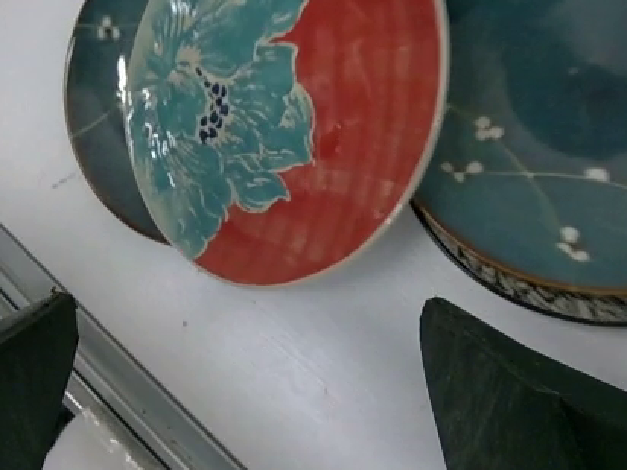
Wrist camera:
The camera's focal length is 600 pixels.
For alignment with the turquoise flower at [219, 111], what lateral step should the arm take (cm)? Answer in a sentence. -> For the fingers to line up with the turquoise flower at [219, 111], the hand should shift 2.5 cm to the left.
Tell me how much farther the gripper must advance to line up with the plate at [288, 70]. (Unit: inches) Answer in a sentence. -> Only counting the approach direction, the plate at [288, 70] is forward of the fingertip plane by 7.8 in.
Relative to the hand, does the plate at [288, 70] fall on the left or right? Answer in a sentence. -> For alignment with the plate at [288, 70], the direction of travel is right.
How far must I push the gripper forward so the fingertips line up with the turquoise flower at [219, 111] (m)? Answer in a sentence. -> In the gripper's forward direction, the gap from the tips to the turquoise flower at [219, 111] measures 0.205 m.
